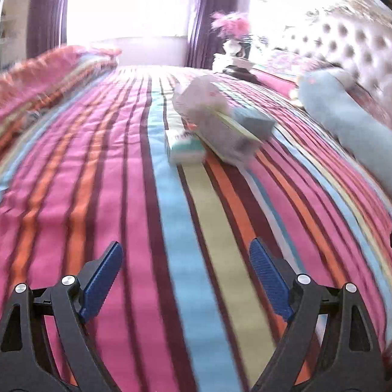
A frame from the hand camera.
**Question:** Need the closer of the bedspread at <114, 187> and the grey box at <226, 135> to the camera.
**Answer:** Looks like the bedspread.

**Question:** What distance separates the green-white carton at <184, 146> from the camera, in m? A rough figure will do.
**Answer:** Estimated at 0.25 metres.

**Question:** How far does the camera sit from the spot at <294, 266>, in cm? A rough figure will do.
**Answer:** 16 centimetres, roughly.

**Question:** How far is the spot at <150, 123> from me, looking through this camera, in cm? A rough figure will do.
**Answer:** 33 centimetres.

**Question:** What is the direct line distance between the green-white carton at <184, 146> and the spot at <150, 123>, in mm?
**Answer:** Around 128 millimetres, point to point.

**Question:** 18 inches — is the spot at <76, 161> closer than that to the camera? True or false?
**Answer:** True

